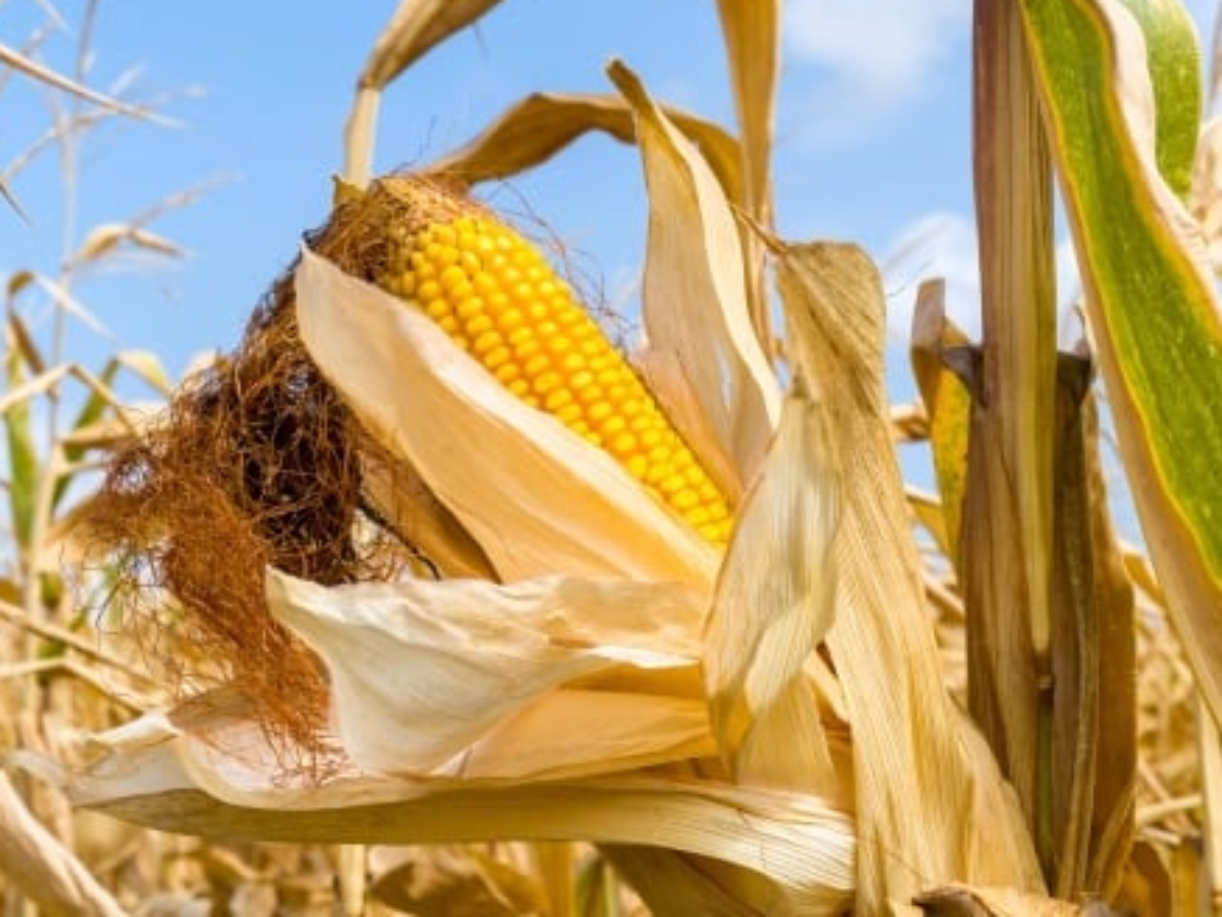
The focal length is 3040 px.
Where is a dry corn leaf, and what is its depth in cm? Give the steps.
Pixel: (504, 672)
Endpoints: (281, 622), (700, 694)
Span in the image = sqrt((700 - 281)^2 + (694 - 622)^2) = 425 px
Actual span ≈ 10.8 cm
Distance from the camera = focal length * actual span / span in the image = 3040 * 10.8 / 425 = 77.3 cm
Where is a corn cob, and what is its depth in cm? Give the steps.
Pixel: (541, 342)
Endpoints: (384, 183), (728, 529)
Span in the image = sqrt((728 - 384)^2 + (529 - 183)^2) = 488 px
Actual span ≈ 14.0 cm
Distance from the camera = focal length * actual span / span in the image = 3040 * 14.0 / 488 = 87.2 cm
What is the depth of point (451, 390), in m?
0.82
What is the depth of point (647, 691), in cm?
79.8
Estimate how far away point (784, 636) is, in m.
0.75
